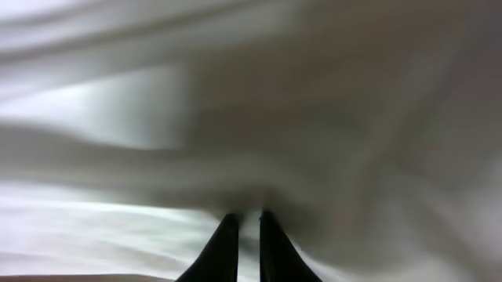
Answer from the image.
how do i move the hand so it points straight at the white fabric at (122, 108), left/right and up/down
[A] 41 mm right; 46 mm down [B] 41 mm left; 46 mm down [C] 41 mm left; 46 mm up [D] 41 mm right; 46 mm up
[C] 41 mm left; 46 mm up

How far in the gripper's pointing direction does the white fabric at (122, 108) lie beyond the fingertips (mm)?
8 mm.

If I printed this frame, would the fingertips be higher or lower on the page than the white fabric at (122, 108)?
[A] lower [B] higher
[A] lower

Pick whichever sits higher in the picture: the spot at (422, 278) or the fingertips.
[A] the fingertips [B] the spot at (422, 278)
[A] the fingertips

